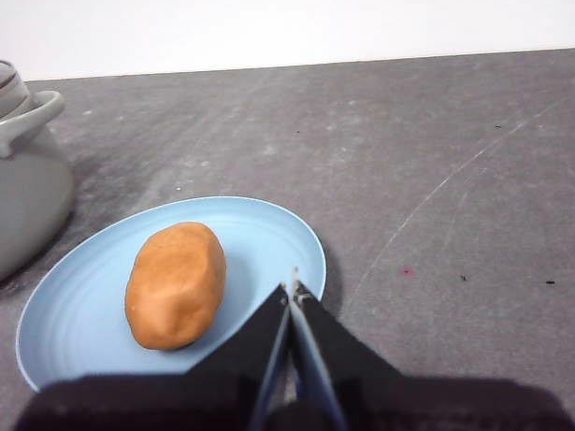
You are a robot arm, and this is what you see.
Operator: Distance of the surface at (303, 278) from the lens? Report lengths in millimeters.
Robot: roughly 290 mm
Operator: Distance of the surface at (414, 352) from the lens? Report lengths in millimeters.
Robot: roughly 244 mm
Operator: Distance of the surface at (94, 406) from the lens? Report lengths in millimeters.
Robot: roughly 52 mm
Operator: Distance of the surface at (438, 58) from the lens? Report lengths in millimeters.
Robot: roughly 691 mm
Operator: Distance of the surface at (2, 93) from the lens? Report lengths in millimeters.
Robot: roughly 312 mm
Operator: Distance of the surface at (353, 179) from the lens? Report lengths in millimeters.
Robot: roughly 409 mm
